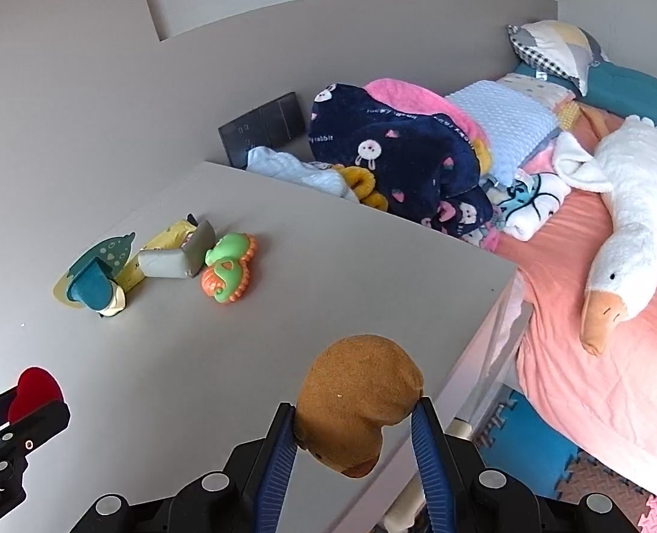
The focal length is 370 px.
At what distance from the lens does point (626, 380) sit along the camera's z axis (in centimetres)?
50.7

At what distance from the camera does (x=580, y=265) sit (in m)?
0.598

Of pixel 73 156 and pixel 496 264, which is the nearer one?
pixel 496 264

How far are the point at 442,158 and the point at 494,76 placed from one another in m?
1.125

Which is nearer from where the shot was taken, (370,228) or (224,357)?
(224,357)

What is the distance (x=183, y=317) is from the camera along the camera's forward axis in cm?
30.9

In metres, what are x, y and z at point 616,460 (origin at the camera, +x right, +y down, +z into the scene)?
(0.712, 0.453, 0.600)

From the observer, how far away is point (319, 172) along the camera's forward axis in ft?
1.690

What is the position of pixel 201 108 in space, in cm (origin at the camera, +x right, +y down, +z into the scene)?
(-20.3, -25.8, 52.4)

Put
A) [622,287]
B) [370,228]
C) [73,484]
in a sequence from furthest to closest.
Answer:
1. [622,287]
2. [370,228]
3. [73,484]

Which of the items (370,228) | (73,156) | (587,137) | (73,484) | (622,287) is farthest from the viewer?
(587,137)

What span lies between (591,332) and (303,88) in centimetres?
68.2

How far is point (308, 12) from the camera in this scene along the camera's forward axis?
57.8 cm

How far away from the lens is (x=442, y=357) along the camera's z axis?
0.233m

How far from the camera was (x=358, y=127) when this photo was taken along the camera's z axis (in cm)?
56.9

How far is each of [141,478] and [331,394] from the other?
0.200 meters

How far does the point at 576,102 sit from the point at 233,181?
1469 mm

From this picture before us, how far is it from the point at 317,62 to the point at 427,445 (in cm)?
72.5

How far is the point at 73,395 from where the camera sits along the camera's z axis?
270 millimetres

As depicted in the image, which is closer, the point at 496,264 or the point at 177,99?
the point at 496,264

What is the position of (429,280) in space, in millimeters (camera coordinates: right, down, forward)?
(80, 10, 284)

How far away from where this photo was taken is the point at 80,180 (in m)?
0.422

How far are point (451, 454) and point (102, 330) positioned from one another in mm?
360
